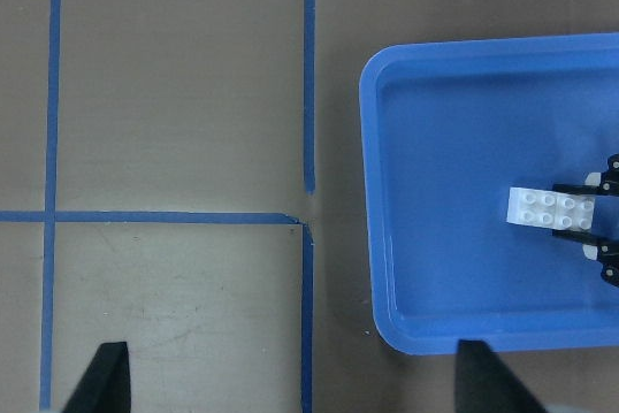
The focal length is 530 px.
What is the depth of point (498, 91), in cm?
48.7
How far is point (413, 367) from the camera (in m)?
0.482
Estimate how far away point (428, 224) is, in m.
0.486
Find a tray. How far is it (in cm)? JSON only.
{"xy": [435, 166], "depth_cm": 48.7}
